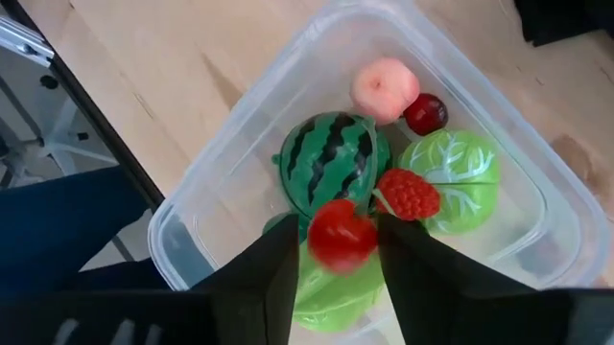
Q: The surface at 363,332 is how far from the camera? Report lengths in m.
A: 0.228 metres
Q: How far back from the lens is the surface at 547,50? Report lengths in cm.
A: 14.8 centimetres
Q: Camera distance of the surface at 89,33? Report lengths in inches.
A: 10.6 inches
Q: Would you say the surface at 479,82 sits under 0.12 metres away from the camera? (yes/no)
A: Yes
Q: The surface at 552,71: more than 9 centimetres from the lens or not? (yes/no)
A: Yes
